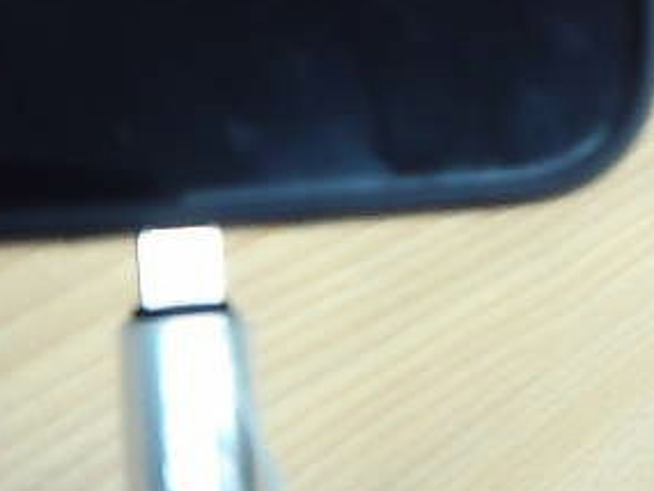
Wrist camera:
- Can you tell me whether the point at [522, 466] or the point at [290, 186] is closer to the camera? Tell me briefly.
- The point at [290, 186] is the nearer one.
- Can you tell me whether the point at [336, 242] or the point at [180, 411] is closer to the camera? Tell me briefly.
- The point at [180, 411] is the nearer one.
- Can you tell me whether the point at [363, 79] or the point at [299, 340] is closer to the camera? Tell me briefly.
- The point at [363, 79] is the nearer one.
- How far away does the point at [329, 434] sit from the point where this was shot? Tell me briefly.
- 0.186 meters from the camera.
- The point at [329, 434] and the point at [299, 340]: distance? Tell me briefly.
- Roughly 0.018 meters.
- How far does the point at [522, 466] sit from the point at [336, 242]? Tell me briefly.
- Just about 0.060 meters.
